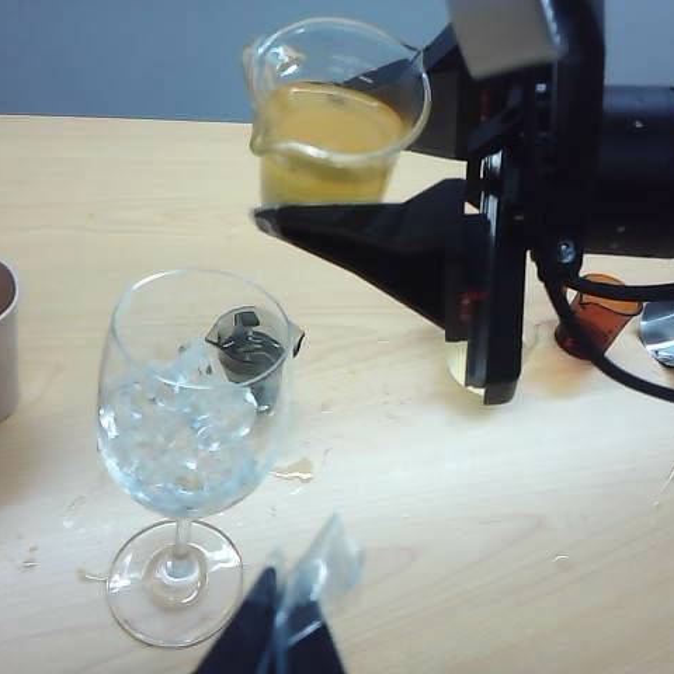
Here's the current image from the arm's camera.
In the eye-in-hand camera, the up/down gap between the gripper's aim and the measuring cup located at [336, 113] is four centimetres up.
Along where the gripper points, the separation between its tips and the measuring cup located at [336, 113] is sixteen centimetres.
